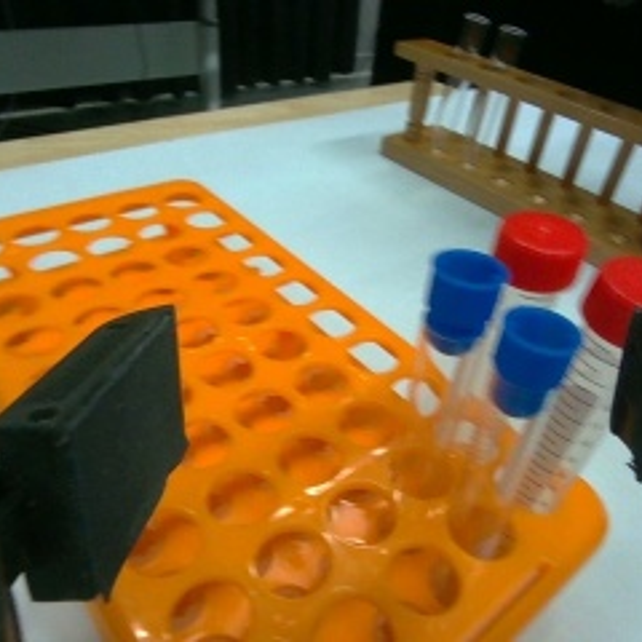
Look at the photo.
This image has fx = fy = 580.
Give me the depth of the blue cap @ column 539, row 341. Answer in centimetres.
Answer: Roughly 11.5 centimetres
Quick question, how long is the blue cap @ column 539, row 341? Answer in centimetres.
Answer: Roughly 2.3 centimetres
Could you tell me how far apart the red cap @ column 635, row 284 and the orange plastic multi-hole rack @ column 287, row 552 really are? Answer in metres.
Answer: Roughly 0.101 metres
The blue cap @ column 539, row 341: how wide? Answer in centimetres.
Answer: Roughly 1.3 centimetres
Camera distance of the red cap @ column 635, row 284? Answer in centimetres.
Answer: Roughly 11.9 centimetres
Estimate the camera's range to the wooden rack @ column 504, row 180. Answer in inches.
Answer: Roughly 16.6 inches
